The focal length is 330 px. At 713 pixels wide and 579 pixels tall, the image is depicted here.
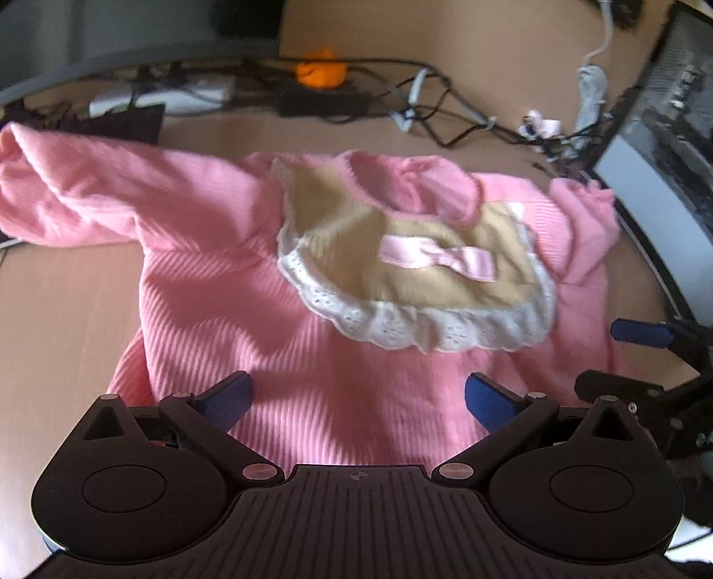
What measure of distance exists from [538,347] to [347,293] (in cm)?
13.6

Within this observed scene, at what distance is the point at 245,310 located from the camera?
6.40 inches

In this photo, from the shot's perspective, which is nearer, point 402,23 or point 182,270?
point 182,270

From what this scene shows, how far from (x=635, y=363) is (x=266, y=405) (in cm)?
34.4

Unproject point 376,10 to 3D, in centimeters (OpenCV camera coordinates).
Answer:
(2.4, -34.2, 29.3)

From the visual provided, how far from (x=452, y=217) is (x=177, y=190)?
0.628ft

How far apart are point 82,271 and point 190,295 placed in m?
0.106

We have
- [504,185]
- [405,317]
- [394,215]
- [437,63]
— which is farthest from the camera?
[437,63]

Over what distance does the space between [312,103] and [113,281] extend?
0.273 metres

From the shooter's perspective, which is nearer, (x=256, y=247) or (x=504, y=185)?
(x=256, y=247)

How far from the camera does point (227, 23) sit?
18.8cm

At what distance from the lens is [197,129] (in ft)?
0.937

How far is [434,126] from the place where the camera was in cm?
39.8

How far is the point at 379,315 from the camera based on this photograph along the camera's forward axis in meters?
0.180

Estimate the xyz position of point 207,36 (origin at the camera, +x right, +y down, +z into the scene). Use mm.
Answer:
(-120, -211, 191)

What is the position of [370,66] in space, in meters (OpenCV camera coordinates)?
(0.017, -0.290, 0.352)

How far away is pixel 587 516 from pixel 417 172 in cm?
25.5

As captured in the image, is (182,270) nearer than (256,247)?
Yes

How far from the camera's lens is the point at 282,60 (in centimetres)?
29.1

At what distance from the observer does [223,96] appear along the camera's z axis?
0.300 m

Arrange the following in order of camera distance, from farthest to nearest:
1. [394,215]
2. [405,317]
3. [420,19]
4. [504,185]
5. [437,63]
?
[437,63] → [420,19] → [504,185] → [394,215] → [405,317]

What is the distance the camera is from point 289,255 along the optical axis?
186mm

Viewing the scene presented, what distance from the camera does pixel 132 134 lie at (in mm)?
203
